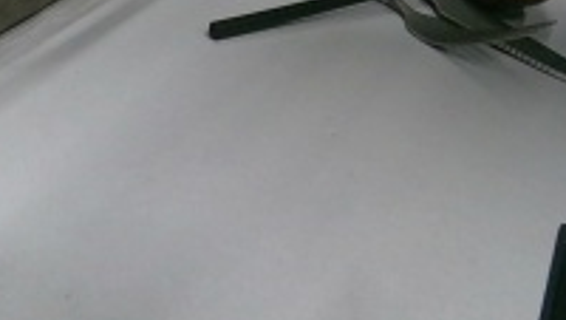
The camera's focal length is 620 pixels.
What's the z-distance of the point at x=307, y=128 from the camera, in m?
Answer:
Around 0.231 m
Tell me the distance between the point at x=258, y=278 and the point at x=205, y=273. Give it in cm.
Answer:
Around 1.6 cm
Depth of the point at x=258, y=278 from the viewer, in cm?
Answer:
Around 17.7 cm
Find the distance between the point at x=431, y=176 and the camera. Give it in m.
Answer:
Around 0.226 m
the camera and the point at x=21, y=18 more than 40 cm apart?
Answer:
Nope
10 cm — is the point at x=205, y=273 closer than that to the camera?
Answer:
Nope
